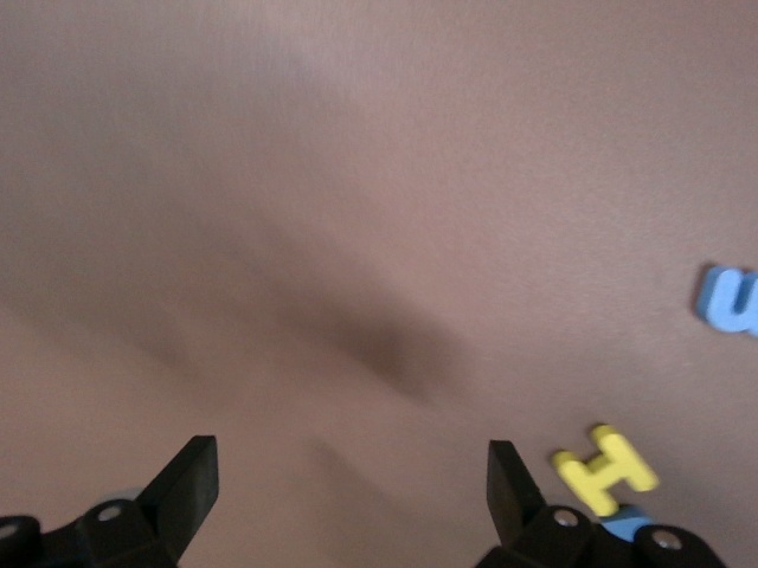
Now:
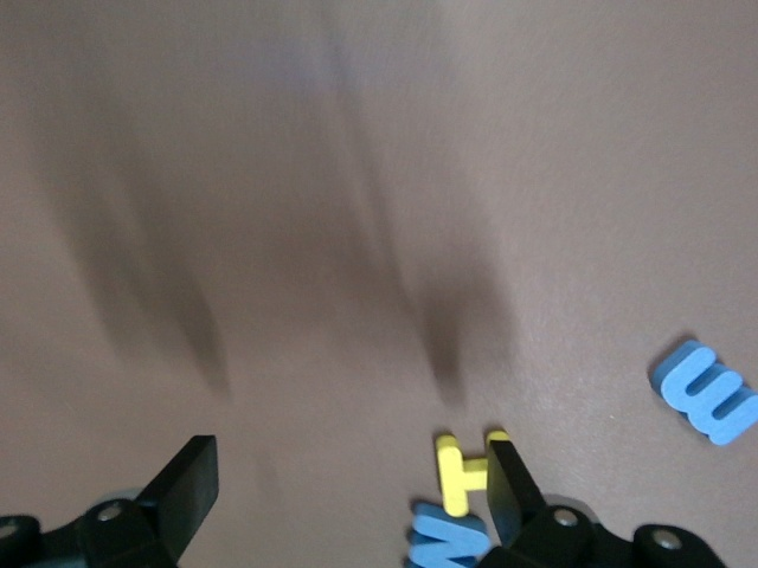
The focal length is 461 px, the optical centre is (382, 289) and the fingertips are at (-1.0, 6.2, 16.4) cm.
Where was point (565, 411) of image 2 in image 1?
[644, 379]
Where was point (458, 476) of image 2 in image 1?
[587, 480]
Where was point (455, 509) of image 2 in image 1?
[602, 510]
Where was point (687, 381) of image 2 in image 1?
[730, 303]
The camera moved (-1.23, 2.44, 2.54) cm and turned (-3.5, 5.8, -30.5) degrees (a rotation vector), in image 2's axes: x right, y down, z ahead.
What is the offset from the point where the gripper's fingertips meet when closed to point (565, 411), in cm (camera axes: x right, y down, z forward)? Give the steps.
In image 1: (644, 379)
Lens distortion: small
With the camera's turn undone = (644, 379) rotated by (3.5, -5.8, 30.5) degrees = (515, 449)
Disparity in x = 515 - 565 = -50 px
Pixels from centre = 515 - 382 = 133 px
Depth = (focal length × move right - pixels from centre × move ahead) / disparity = (461 × (-1.23) - 133 × 2.54) / (-50) = (-567.03 - 337.82) / (-50) = -904.85 / (-50) = 18.1 cm
Right of the camera = (x - centre x) × depth / focal length = (565 - 382) × 18.1 / 461 = 7.2 cm
Down from the camera = (y - centre y) × depth / focal length = (411 - 289) × 18.1 / 461 = 4.8 cm
From the fingertips = (right, down, depth) - fingertips = (7.2, 4.8, 18.1) - (-1.0, 6.2, 16.4) = (8.2, -1.4, 1.7) cm
Between the fingers? no
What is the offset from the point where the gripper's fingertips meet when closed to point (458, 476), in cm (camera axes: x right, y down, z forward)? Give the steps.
In image 1: (587, 480)
Lens distortion: small
With the camera's turn undone = (587, 480) rotated by (3.5, -5.8, 30.5) degrees = (421, 505)
Disparity in x = 421 - 458 = -37 px
Pixels from centre = 421 - 382 = 39 px
Depth = (focal length × move right - pixels from centre × move ahead) / disparity = (461 × (-1.23) - 39 × 2.54) / (-37) = (-567.03 - 99.06) / (-37) = -666.09 / (-37) = 18.0 cm
Right of the camera = (x - centre x) × depth / focal length = (458 - 382) × 18.0 / 461 = 3.0 cm
Down from the camera = (y - centre y) × depth / focal length = (476 - 289) × 18.0 / 461 = 7.3 cm
From the fingertips = (right, down, depth) - fingertips = (3.0, 7.3, 18.0) - (-1.0, 6.2, 16.4) = (4.0, 1.1, 1.6) cm
Between the fingers? maybe
